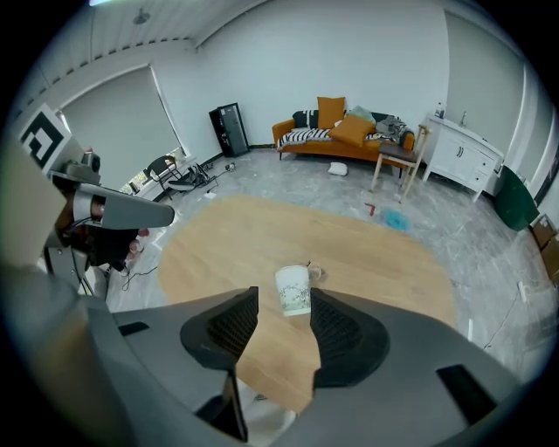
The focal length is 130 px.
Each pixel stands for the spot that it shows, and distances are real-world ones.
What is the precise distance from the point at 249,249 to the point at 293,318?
0.21 m

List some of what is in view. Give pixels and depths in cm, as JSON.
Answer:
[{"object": "cup", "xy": [293, 291], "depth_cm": 21.9}]

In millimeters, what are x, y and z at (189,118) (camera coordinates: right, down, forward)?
(-1831, -2099, 1830)

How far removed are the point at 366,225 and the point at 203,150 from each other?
322.8 centimetres

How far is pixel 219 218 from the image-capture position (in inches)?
19.26

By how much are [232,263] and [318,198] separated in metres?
1.00

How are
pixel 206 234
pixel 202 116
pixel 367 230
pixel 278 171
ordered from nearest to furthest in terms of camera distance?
1. pixel 367 230
2. pixel 206 234
3. pixel 278 171
4. pixel 202 116

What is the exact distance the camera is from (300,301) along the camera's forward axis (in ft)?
0.69

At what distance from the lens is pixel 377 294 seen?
0.23 metres

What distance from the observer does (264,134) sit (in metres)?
2.26

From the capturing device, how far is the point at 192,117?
1.87 meters

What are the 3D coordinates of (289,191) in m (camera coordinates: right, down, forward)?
(0.071, -0.340, 1.306)

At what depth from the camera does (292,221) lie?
41.3 cm

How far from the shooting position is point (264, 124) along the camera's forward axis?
6.900 ft

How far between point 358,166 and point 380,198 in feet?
2.21

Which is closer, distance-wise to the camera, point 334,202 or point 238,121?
point 334,202

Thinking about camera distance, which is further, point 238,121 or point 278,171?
point 238,121

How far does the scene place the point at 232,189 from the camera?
1.56 metres
